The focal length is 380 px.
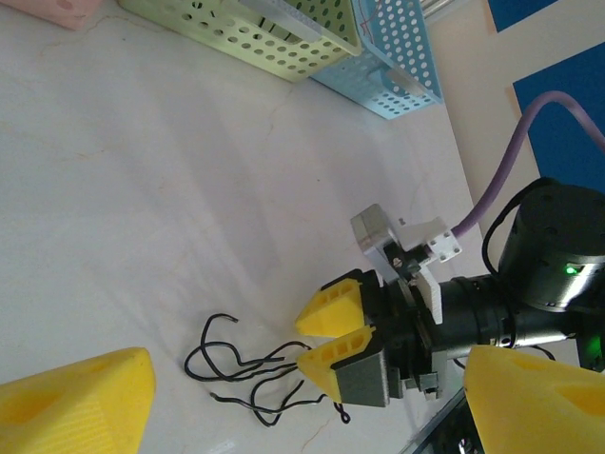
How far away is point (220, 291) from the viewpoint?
0.28 meters

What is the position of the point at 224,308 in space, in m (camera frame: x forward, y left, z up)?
(0.276, 0.057, -0.060)

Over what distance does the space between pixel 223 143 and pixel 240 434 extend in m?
0.22

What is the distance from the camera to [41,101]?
0.22 metres

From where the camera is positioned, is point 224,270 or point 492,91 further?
point 492,91

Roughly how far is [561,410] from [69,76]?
286mm

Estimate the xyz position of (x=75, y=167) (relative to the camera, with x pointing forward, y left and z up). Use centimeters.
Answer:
(22.4, 13.7, 3.6)

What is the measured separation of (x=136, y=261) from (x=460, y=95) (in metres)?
0.78

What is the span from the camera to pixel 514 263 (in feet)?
0.77

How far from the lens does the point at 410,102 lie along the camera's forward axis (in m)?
0.50

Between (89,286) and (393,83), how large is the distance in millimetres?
388

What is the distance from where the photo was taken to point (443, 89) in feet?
2.72

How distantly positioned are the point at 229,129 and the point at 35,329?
20.5 centimetres

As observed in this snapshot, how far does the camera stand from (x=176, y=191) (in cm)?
27.1

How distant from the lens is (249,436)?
0.27 meters

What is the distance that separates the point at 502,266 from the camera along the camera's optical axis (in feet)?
0.82

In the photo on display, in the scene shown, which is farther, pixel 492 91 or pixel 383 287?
pixel 492 91

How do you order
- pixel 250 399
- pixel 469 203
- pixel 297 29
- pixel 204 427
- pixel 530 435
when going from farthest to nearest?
pixel 469 203 > pixel 297 29 > pixel 250 399 > pixel 204 427 > pixel 530 435

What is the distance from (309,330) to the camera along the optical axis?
311 millimetres

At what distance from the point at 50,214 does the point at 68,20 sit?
0.12 meters

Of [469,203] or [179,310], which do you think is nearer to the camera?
[179,310]

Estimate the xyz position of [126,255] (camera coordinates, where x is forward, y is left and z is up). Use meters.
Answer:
(0.234, 0.110, -0.018)

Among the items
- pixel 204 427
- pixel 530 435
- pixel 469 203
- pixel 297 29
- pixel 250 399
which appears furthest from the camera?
pixel 469 203
